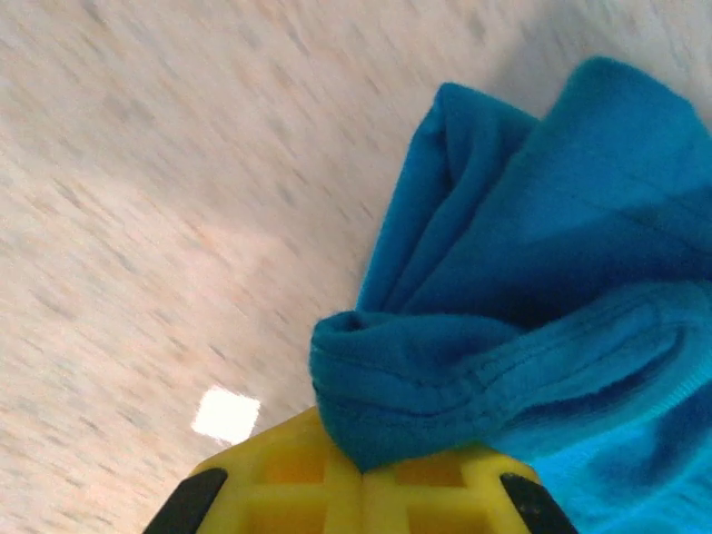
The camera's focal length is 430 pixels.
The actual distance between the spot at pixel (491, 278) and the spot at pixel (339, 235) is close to 4.8 cm.
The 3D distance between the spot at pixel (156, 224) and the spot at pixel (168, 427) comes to 6.8 cm.
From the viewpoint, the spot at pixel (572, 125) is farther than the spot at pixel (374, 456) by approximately 3.4 cm.
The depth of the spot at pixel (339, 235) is 12.9 cm.
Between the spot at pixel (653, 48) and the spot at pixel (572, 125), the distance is 4.6 cm.
